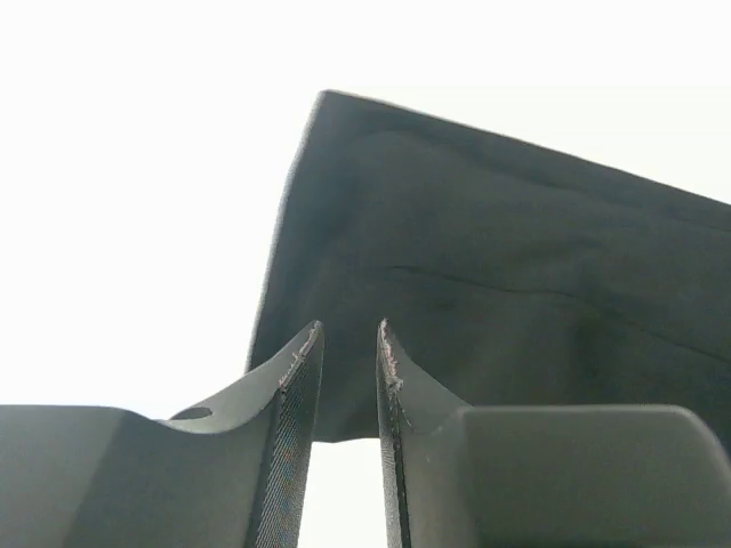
The clothing at pixel (491, 285) and pixel (280, 174): which is further from the camera?
=> Farther: the clothing at pixel (491, 285)
depth check: pixel (454, 301) vs pixel (226, 396), which is farther
=> pixel (454, 301)
Please tell me the depth of pixel (198, 353) as seen from the camera.
=> 8.7 in, roughly.
How much more depth does pixel (720, 193) have than pixel (265, 296)?
=> About 3.0 in.
